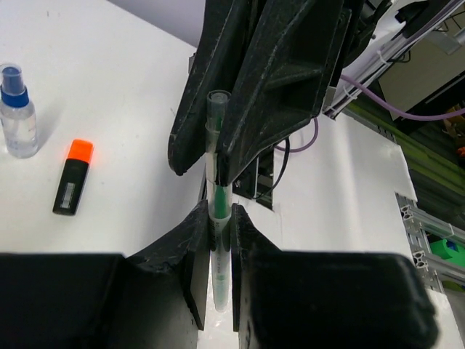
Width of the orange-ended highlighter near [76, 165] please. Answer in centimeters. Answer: roughly 2.7 centimeters
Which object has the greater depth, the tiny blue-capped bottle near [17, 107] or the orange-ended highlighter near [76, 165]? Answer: The orange-ended highlighter, by depth.
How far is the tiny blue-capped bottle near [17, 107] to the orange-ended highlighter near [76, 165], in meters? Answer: 0.097 meters
